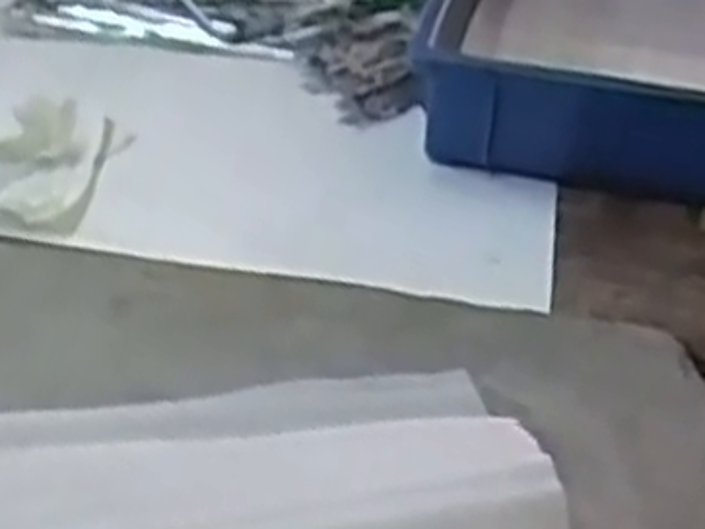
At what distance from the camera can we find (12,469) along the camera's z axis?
0.561 metres

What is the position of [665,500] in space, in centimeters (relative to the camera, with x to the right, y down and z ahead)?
(13.0, 9.8, 58.8)

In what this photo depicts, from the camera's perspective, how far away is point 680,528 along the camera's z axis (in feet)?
1.879

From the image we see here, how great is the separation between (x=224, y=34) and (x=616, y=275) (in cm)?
42.1

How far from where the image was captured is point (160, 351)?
0.693 metres

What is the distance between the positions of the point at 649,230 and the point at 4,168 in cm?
37.5

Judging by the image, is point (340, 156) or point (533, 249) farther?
point (340, 156)

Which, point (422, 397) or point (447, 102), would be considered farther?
point (447, 102)

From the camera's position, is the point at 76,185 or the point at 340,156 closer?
the point at 76,185

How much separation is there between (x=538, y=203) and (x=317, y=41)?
26.9 centimetres

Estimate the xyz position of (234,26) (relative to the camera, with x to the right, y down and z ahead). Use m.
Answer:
(-0.091, -0.182, 1.058)

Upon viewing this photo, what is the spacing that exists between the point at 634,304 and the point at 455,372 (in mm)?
127

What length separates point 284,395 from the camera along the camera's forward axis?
62.8 cm

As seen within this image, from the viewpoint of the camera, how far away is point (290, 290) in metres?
0.724

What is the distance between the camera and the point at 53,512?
535mm

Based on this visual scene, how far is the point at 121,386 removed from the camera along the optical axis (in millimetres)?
673

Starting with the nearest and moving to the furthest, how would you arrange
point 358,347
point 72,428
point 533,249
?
1. point 72,428
2. point 358,347
3. point 533,249

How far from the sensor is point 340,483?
529 millimetres

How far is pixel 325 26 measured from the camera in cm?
105.6

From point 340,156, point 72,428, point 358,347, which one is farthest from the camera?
point 340,156

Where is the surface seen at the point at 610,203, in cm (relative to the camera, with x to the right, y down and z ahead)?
(15.2, -3.6, 83.6)

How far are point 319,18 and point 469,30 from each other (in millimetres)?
124

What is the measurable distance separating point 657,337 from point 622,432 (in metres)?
0.087
